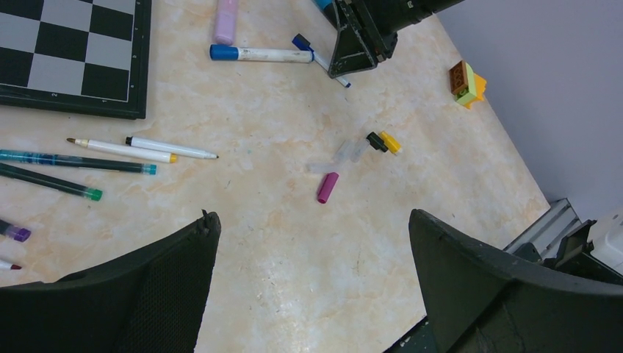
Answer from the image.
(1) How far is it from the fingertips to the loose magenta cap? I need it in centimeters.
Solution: around 22.7 cm
